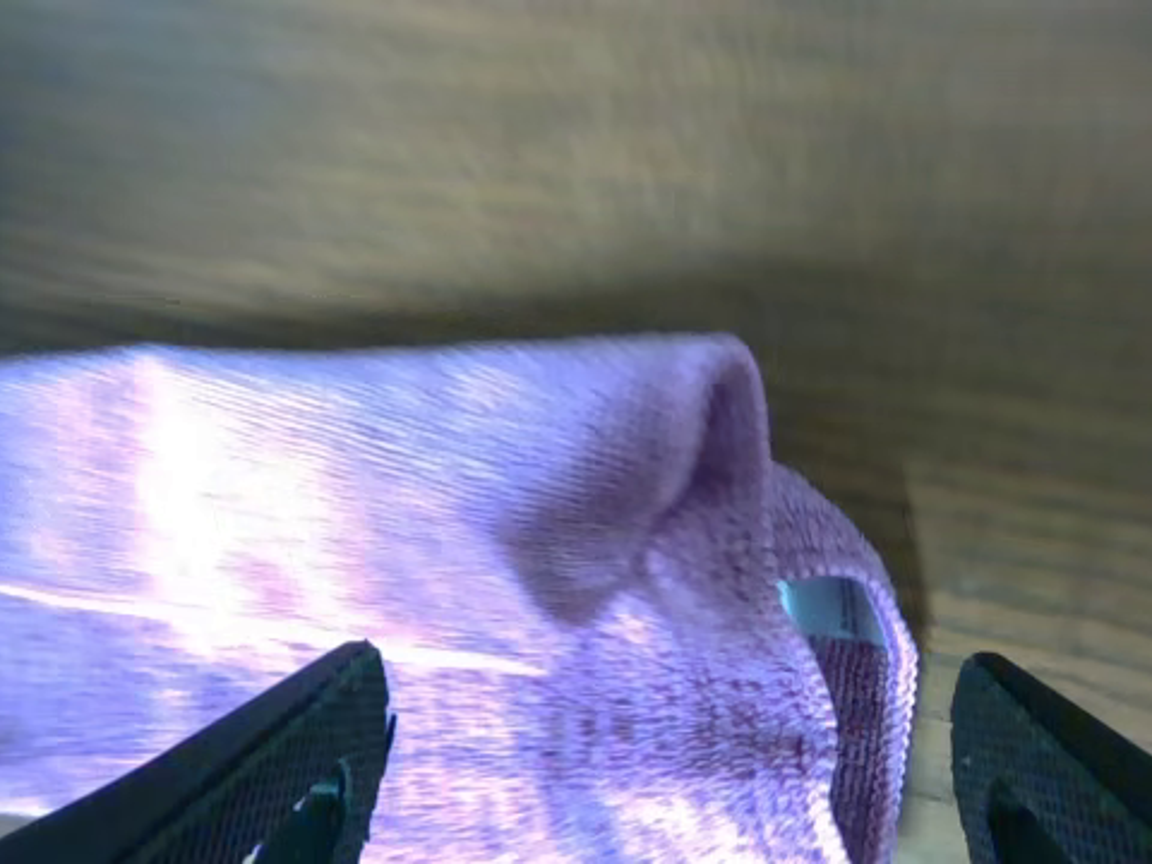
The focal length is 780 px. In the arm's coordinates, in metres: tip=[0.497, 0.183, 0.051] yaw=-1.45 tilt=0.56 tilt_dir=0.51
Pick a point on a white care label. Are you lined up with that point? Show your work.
White care label: at (829, 608)
Spot straight below the gripper: (714, 656)
Offset right in the picture: about 0.019 m
Offset up in the picture: about 0.007 m
Picture right, in the arm's axes = (cos(yaw), sin(yaw)) = (cos(-1.45), sin(-1.45)) = (0.121, -0.993)
Picture up, in the arm's axes = (-sin(yaw), cos(yaw)) = (0.993, 0.121)
Move = offset right * picture right + offset up * picture up = 0.019 * (0.121, -0.993) + 0.007 * (0.993, 0.121) = (0.009, -0.018) m
New position = tip + move = (0.497, 0.183) + (0.009, -0.018) = (0.506, 0.165) m
Length of the move = sqrt(0.009^2 + (-0.018)^2) = 0.02012 m
Lined up (within 0.02 m)? 0.02012 >= 0.02, so no
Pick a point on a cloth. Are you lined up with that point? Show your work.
Cloth: at (510, 507)
Spot straight below the gripper: (714, 656)
Offset right in the picture: about -0.038 m
Offset up in the picture: about 0.024 m
Picture right, in the arm's axes = (cos(yaw), sin(yaw)) = (cos(-1.45), sin(-1.45)) = (0.121, -0.993)
Picture up, in the arm's axes = (-sin(yaw), cos(yaw)) = (0.993, 0.121)
Move = offset right * picture right + offset up * picture up = -0.038 * (0.121, -0.993) + 0.024 * (0.993, 0.121) = (0.019, 0.041) m
New position = tip + move = (0.497, 0.183) + (0.019, 0.041) = (0.516, 0.224) m
Length of the move = sqrt(0.019^2 + 0.041^2) = 0.045 m
Lined up (within 0.02 m)? 0.045 >= 0.02, so no
